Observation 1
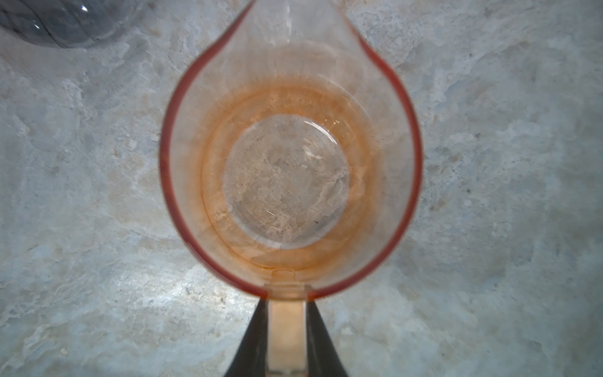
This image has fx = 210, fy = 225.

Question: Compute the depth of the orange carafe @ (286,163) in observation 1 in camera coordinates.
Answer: It's 14.8 cm away.

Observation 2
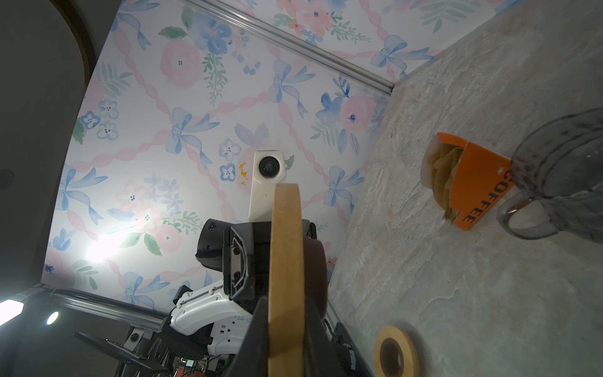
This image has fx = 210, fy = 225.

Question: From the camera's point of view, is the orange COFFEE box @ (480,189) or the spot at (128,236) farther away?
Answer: The spot at (128,236) is further.

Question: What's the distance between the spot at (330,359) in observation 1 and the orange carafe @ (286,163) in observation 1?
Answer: Approximately 10.7 cm.

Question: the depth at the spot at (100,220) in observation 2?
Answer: 70.2 cm, roughly.

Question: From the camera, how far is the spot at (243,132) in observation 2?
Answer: Roughly 74.7 cm from the viewpoint.

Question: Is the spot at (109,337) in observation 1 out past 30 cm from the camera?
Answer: nope

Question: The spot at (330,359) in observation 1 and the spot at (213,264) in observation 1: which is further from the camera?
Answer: That's the spot at (213,264) in observation 1.

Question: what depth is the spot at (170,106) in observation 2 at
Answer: About 71.3 cm.

